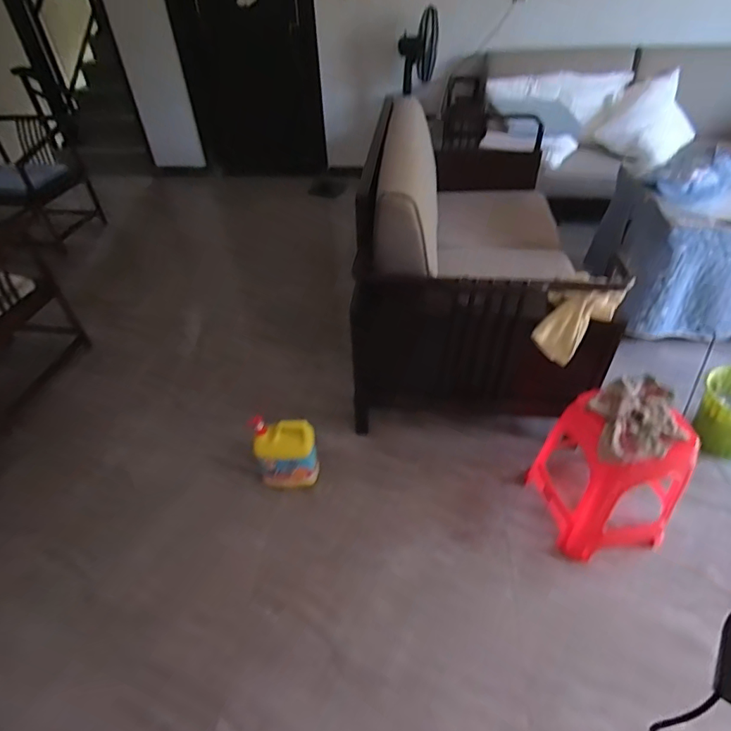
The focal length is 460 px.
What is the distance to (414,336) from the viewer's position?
67.90 inches

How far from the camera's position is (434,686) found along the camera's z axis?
1283 millimetres

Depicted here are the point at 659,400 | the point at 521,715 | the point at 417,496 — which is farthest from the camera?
the point at 417,496

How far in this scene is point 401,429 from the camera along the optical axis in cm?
186.5

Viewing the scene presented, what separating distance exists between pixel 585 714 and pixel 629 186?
83.42 inches

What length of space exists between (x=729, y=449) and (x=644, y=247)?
0.895 m

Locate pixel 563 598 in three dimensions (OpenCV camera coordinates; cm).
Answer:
(60.7, 71.6, 143.7)

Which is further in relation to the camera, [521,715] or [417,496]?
[417,496]

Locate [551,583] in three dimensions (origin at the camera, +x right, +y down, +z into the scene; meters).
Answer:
(0.583, 0.686, 1.468)

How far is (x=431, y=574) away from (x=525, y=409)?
71.0 centimetres

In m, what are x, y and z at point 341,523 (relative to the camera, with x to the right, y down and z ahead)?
(-0.085, 0.562, 1.652)

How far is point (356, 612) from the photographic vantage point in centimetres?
144.9

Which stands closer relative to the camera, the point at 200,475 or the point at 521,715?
the point at 521,715

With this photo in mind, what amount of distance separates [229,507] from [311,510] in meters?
0.296

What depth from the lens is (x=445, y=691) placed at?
127.2 cm

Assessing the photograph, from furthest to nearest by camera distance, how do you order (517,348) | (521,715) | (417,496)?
(417,496)
(517,348)
(521,715)

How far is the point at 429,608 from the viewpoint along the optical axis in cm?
142.0

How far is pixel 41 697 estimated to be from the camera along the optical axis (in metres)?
1.301

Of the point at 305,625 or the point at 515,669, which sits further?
the point at 305,625

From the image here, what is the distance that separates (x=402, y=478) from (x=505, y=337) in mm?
682

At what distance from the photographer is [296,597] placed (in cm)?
149.8

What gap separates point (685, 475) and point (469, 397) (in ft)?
2.230

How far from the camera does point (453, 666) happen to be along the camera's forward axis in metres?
1.311
